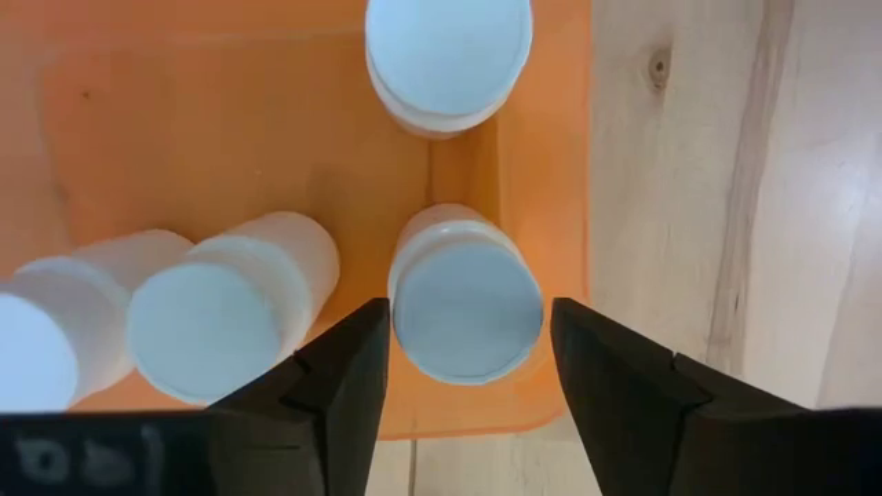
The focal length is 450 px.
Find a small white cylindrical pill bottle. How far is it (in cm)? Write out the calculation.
Position in the image: (466, 296)
Edges: (396, 333), (523, 258)
Apparent size = √((523 - 396)² + (333 - 258)²) = 147 px
Physical size ≈ 3.4 cm
Distance = focal length · physical size / apparent size = 450 · 3.4 / 147 = 10.4 cm
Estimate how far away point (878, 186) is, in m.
0.182
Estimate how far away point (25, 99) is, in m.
0.160
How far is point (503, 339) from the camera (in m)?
0.104
